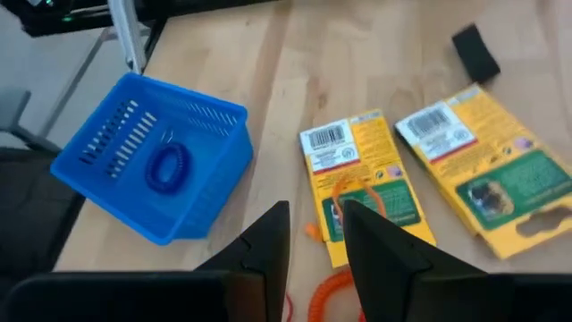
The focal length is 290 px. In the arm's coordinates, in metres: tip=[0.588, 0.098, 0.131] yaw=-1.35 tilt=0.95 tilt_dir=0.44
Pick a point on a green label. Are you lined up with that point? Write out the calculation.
Green label: at (529, 182)
Spot straight below the gripper: (349, 270)
Error right in the image ≈ 0.120 m
Error up in the image ≈ 0.044 m
Image right, in the arm's axes = (cos(yaw), sin(yaw)) = (cos(-1.35), sin(-1.35)) = (0.219, -0.976)
Image up, in the arm's axes = (-sin(yaw), cos(yaw)) = (0.976, 0.219)
Move = error right × image right + error up × image up = 0.120 × (0.219, -0.976) + 0.044 × (0.976, 0.219) = (0.069, -0.107) m
New position = tip + move = (0.588, 0.098) + (0.069, -0.107) = (0.657, -0.009) m
Distance to move = √(0.069² + (-0.107)²) = 0.127 m
Lined up (within 0.02 m)? 0.127 ≥ 0.02, so no
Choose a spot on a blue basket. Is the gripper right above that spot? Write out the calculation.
Blue basket: at (152, 113)
Spot straight below the gripper: (349, 270)
Error right in the image ≈ -0.184 m
Error up in the image ≈ 0.162 m
Image right, in the arm's axes = (cos(yaw), sin(yaw)) = (cos(-1.35), sin(-1.35)) = (0.219, -0.976)
Image up, in the arm's axes = (-sin(yaw), cos(yaw)) = (0.976, 0.219)
Move = error right × image right + error up × image up = -0.184 × (0.219, -0.976) + 0.162 × (0.976, 0.219) = (0.118, 0.215) m
New position = tip + move = (0.588, 0.098) + (0.118, 0.215) = (0.706, 0.313) m
Distance to move = √(0.118² + 0.215²) = 0.245 m
Lined up (within 0.02 m)? 0.245 ≥ 0.02, so no
